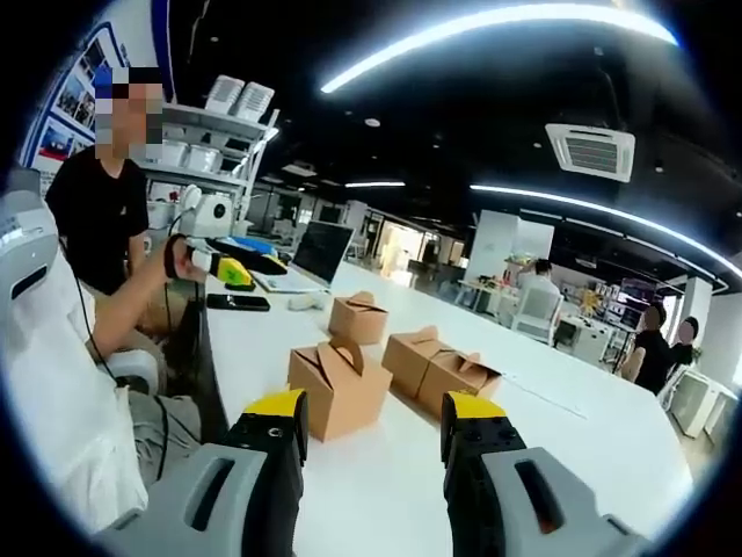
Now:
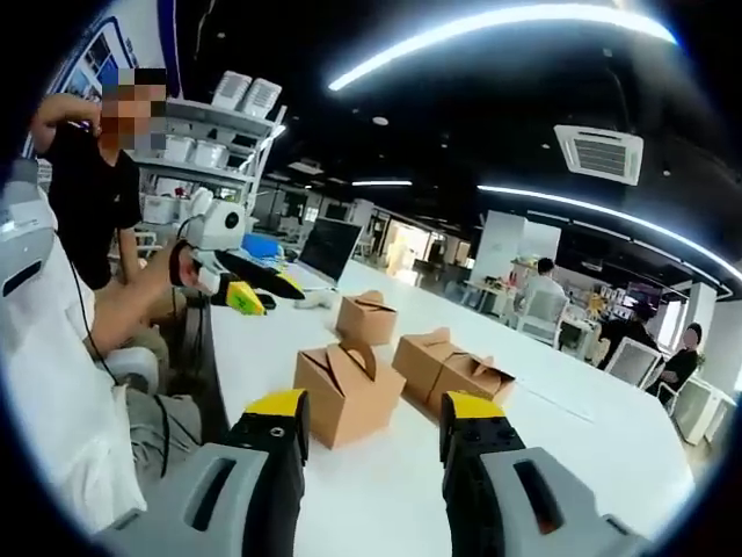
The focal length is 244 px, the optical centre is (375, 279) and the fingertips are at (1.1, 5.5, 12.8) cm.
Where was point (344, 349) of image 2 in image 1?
[333, 347]
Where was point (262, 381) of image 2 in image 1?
[259, 379]
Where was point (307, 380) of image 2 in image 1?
[300, 376]
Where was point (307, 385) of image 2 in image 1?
[303, 384]
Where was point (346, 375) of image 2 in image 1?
[335, 371]
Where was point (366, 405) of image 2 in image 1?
[355, 399]
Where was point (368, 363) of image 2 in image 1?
[355, 360]
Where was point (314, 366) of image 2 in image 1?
[306, 363]
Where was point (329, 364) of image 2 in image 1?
[320, 361]
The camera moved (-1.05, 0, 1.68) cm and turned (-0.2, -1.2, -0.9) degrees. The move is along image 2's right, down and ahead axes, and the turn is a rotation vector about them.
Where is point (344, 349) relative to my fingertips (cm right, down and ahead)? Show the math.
In image 1: (333, 347)
Lens distortion: small
Without the rotation = (333, 347) rotated by (0.2, 1.2, 0.9) degrees = (337, 345)
Disparity in x = 337 - 344 = -7 px, too small to triangulate
Depth by eye ~ 28.6 cm
Right of the camera ~ -3.7 cm
Down from the camera ~ 8.4 cm
From the fingertips = (right, down, depth) - fingertips = (-3.7, 8.4, 28.6) - (1.1, 5.5, 12.8) = (-4.8, 2.9, 15.8) cm
Between the fingers? no
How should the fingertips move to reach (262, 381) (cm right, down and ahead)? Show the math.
In image 1: (259, 379)
Lens distortion: too large to triangulate
Depth by eye ~ 30.7 cm
Right of the camera ~ -16.4 cm
Down from the camera ~ 14.8 cm
From the fingertips = (right, down, depth) - fingertips = (-16.4, 14.8, 30.7) - (1.1, 5.5, 12.8) = (-17.5, 9.3, 17.9) cm
Between the fingers? no
